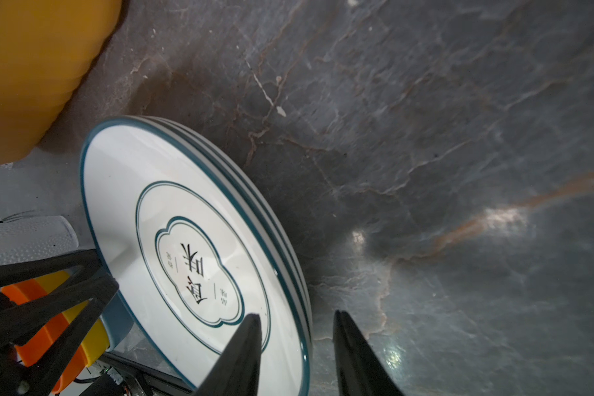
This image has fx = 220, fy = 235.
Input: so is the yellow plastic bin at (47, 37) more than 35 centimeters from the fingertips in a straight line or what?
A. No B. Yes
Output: A
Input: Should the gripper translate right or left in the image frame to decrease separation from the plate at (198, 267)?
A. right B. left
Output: B
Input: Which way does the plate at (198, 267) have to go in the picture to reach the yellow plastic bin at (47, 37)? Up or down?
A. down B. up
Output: B
